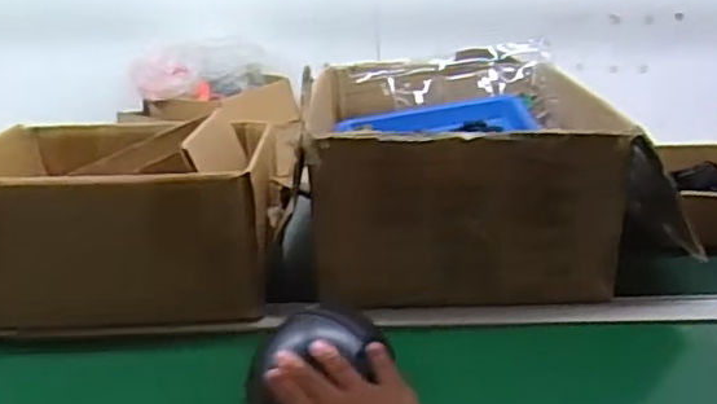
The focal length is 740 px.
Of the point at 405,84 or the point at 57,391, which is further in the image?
the point at 405,84

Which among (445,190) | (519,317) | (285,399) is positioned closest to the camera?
(285,399)

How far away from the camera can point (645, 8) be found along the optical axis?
204.5cm

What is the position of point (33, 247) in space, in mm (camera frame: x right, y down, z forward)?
(-286, 42, 686)

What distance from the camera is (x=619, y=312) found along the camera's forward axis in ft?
2.359

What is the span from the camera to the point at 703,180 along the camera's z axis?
2.860 ft

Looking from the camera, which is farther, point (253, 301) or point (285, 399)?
point (253, 301)

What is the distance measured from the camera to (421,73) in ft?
3.420

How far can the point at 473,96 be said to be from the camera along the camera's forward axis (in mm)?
1037

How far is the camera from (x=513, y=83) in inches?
40.04

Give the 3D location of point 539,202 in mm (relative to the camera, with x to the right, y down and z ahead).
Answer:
(169, 1, 675)

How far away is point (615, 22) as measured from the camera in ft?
6.945

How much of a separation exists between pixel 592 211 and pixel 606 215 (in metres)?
0.018

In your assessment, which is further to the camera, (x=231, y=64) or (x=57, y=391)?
(x=231, y=64)

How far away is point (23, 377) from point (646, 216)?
0.687 metres

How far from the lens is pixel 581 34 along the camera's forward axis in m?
2.205

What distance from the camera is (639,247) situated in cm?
85.8

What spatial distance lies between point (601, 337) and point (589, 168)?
19.4 centimetres

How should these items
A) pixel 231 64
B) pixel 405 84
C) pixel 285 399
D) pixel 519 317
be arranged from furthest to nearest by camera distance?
1. pixel 231 64
2. pixel 405 84
3. pixel 519 317
4. pixel 285 399

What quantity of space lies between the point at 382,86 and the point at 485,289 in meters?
0.425

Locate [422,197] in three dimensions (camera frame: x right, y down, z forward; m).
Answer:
(0.060, -0.004, 0.678)

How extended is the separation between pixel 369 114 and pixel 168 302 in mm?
452

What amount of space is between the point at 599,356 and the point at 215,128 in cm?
46.4
